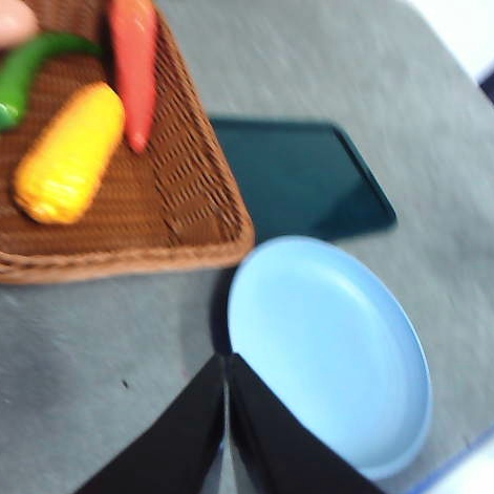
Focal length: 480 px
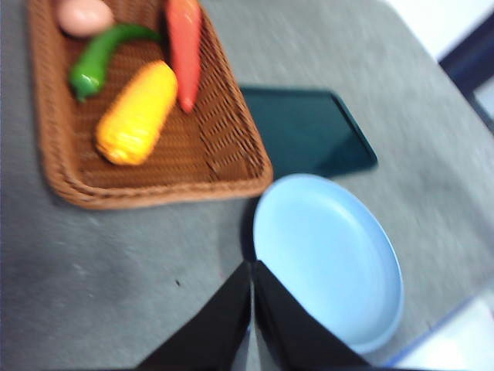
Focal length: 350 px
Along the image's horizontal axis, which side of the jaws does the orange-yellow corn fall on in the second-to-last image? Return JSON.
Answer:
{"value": "left"}
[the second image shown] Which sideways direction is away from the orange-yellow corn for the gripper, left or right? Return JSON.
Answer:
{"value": "right"}
